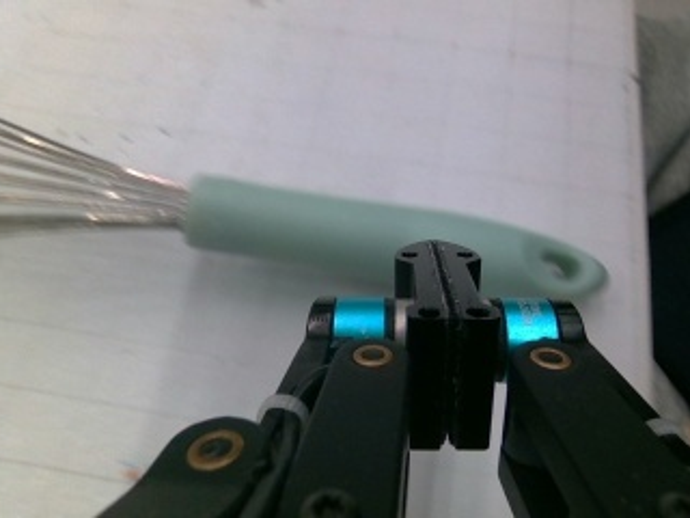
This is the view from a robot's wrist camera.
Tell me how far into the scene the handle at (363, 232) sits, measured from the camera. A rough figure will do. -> About 14 cm
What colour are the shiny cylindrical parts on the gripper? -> They are bright blue.
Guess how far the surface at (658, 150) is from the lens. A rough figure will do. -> About 27 cm
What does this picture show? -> A black robotic gripper with its jaws closed is in front of a whisk with a pale green handle, which lies on a white surface.
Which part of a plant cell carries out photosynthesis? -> The chloroplast
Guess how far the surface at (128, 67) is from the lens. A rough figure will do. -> About 20 cm
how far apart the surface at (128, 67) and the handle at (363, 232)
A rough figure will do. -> About 13 cm
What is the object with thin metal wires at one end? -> A whisk
